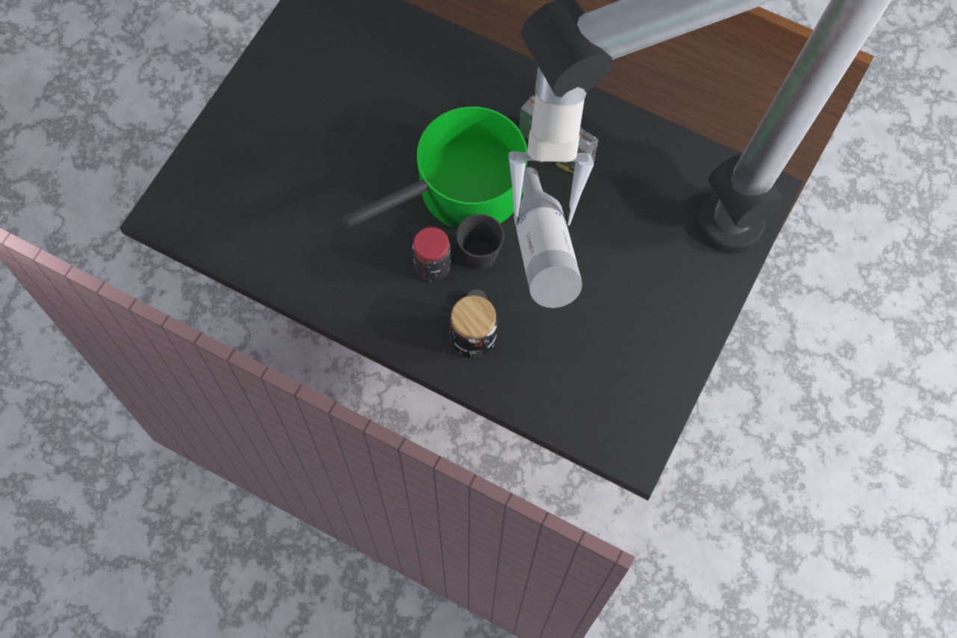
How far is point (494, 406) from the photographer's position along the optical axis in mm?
2206

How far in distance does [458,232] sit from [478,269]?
95 mm

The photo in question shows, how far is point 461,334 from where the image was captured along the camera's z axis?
7.053 ft

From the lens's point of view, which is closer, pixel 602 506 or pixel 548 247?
pixel 548 247

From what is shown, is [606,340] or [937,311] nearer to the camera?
[606,340]

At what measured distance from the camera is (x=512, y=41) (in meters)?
2.718

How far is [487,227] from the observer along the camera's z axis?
7.477 ft

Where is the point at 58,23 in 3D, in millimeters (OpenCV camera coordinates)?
(-1155, -814, 3444)

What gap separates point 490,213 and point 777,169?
0.515m

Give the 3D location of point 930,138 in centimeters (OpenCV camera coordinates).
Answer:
(120.4, -48.1, 333.3)

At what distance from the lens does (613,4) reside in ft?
5.566

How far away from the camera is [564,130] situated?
1.780 m

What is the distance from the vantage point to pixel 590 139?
2300 mm

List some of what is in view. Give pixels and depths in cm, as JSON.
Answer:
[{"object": "bottle", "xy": [546, 246], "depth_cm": 182.3}, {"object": "pot", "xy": [460, 168], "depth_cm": 237.5}]

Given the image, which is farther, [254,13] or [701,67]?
[254,13]

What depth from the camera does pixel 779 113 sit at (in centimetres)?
196.0

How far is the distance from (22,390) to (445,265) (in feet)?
4.444

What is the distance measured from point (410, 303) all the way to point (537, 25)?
707 mm
